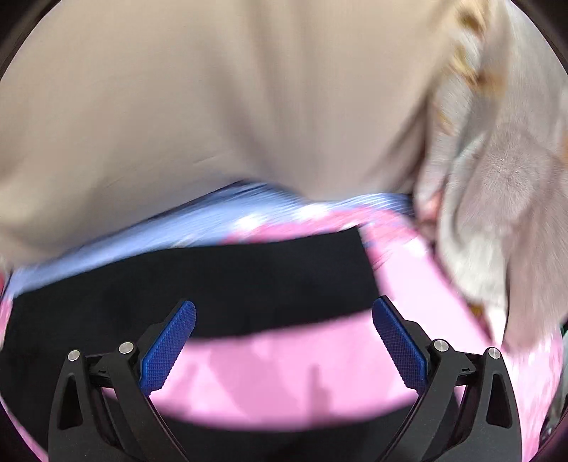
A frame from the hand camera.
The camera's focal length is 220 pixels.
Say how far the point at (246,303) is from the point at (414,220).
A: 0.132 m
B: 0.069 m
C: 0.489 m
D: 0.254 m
D: 0.254 m
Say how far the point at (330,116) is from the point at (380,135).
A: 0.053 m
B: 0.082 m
B: 0.082 m
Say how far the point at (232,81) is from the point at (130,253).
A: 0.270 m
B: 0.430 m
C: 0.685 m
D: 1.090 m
A: 0.270 m
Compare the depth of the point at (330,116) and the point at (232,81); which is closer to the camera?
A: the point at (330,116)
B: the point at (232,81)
B: the point at (232,81)
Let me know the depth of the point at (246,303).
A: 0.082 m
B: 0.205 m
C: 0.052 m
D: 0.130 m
B: 0.205 m
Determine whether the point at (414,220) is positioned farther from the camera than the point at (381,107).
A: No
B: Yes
B: Yes
